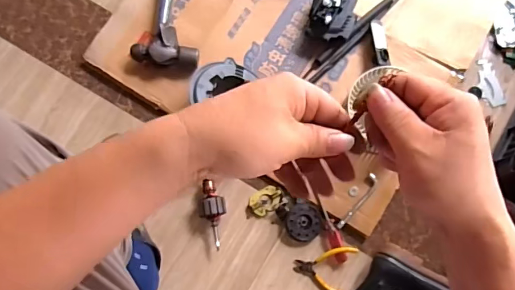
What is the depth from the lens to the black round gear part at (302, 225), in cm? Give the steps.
Edge pixels: (302, 200), (302, 244)
Physical size across the line of sight ≈ 8.1 cm
Size in the image = 244 - 200 = 44 px
Focal length ≈ 430 px
Depth = focal length · physical size / size in the image = 430 · 8.1 / 44 = 79.2 cm
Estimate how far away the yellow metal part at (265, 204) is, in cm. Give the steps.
Edge pixels: (247, 213), (282, 191)
Physical size across the line of sight ≈ 7.6 cm
Size in the image = √((282 - 247)² + (213 - 191)²) = 41 px
Depth = focal length · physical size / size in the image = 430 · 7.6 / 41 = 79.7 cm
